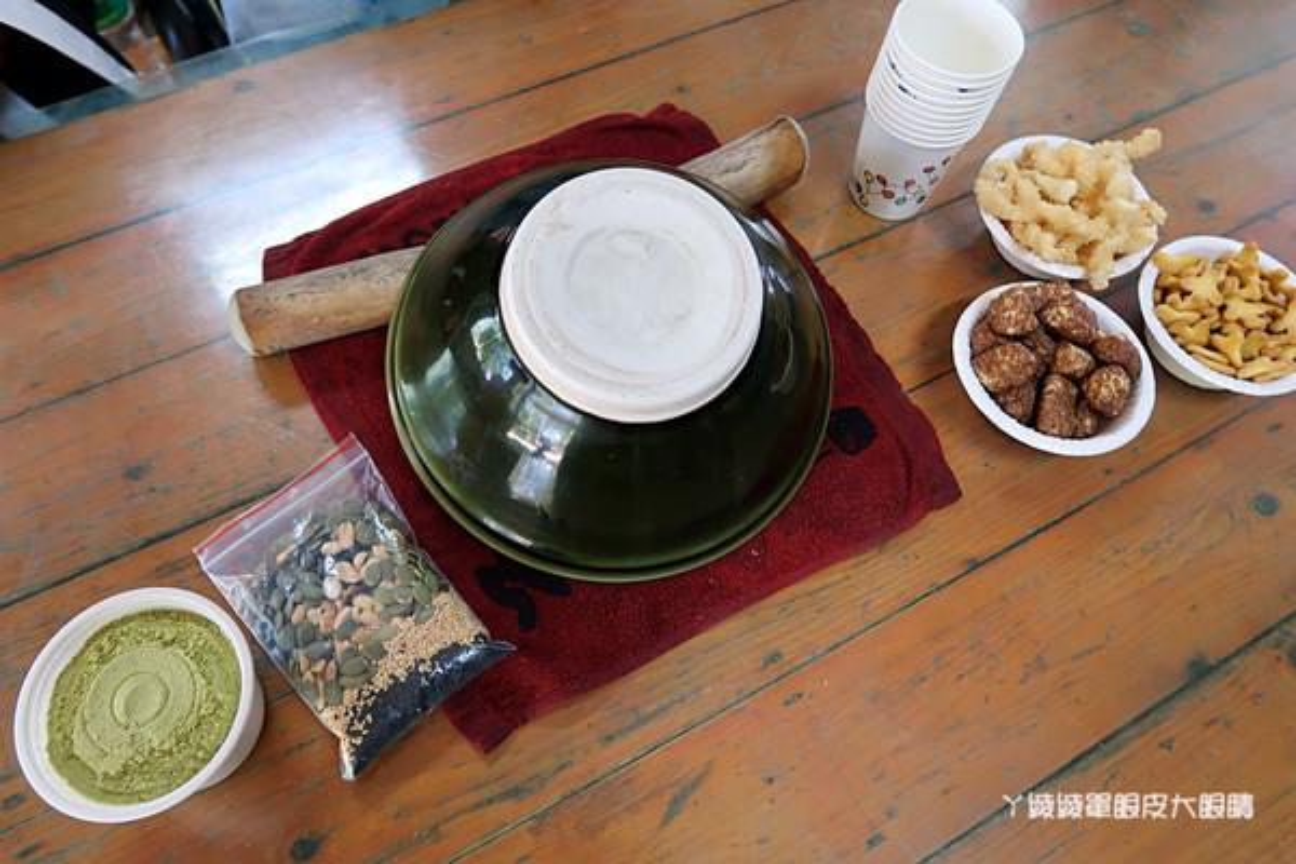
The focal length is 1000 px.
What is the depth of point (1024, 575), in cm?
62.4
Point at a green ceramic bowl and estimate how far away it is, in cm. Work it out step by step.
Position in the image: (577, 454)
Opposite edges: (387, 363), (811, 463)
Span in the image = √((811 − 387)² + (463 − 363)²) = 436 px
Physical span ≈ 22.2 cm
Distance from the camera = focal length × physical span ÷ span in the image = 1000 × 22.2 ÷ 436 = 50.9 cm
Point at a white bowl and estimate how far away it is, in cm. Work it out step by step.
Position in the image: (68, 651)
Opposite edges: (18, 757), (249, 651)
Span in the image = √((249 − 18)² + (757 − 651)²) = 254 px
Physical span ≈ 12.4 cm
Distance from the camera = focal length × physical span ÷ span in the image = 1000 × 12.4 ÷ 254 = 48.8 cm
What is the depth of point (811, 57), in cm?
81.0
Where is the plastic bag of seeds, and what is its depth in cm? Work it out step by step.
Position in the image: (351, 605)
Opposite edges: (277, 493), (424, 713)
Span in the image = √((424 − 277)² + (713 − 493)²) = 265 px
Physical span ≈ 14.2 cm
Distance from the camera = focal length × physical span ÷ span in the image = 1000 × 14.2 ÷ 265 = 53.6 cm
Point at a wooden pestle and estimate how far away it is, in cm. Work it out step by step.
Position in the image: (385, 273)
Opposite edges: (234, 329), (808, 147)
Span in the image = √((808 − 234)² + (329 − 147)²) = 602 px
Physical span ≈ 37.5 cm
Distance from the camera = focal length × physical span ÷ span in the image = 1000 × 37.5 ÷ 602 = 62.3 cm
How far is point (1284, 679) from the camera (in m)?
0.605
